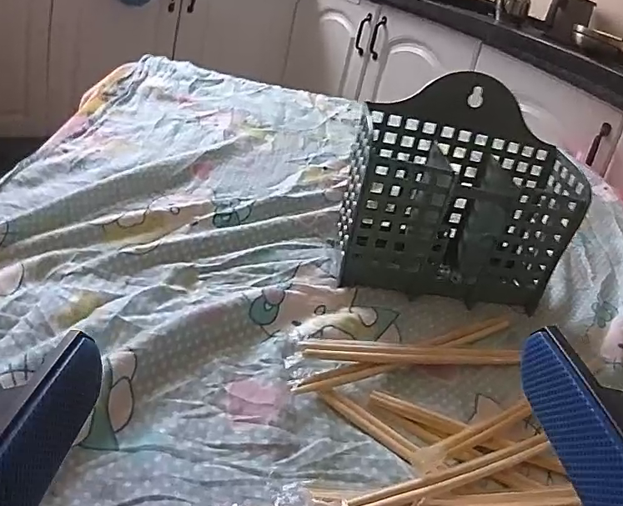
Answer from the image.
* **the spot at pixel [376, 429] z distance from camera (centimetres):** 27.3
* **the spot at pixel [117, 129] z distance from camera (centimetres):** 52.5
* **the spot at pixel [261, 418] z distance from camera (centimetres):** 26.4
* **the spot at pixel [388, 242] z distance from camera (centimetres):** 36.7
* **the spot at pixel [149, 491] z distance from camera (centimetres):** 21.3
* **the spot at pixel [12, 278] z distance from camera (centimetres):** 30.2
